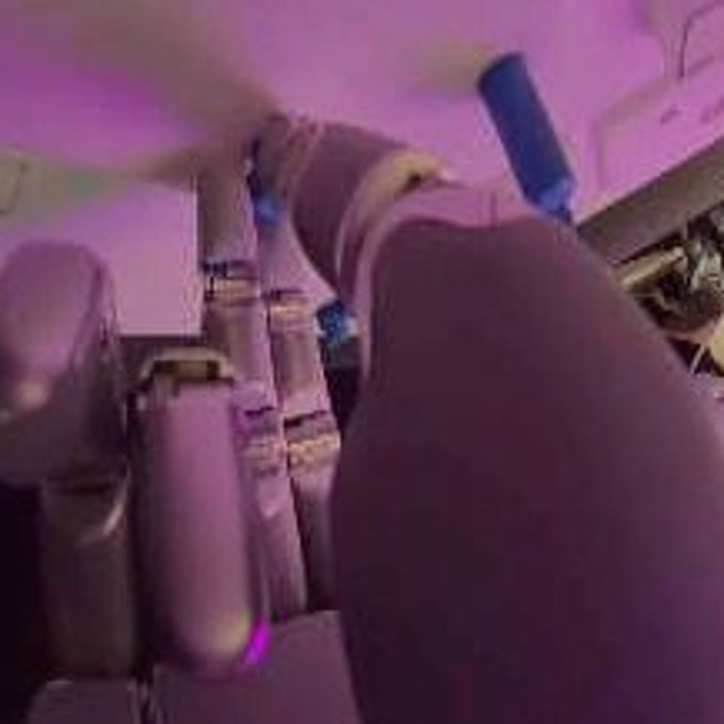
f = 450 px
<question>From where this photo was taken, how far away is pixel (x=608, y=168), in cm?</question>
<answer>~24.7 centimeters</answer>
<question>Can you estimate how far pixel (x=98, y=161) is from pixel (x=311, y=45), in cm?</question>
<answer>~6.4 centimeters</answer>
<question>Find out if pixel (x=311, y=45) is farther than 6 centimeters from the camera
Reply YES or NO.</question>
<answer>YES</answer>
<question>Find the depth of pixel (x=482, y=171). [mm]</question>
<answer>~201 millimeters</answer>
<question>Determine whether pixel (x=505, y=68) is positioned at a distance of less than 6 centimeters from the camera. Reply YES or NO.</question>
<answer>NO</answer>
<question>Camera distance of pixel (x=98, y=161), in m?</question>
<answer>~0.108 meters</answer>
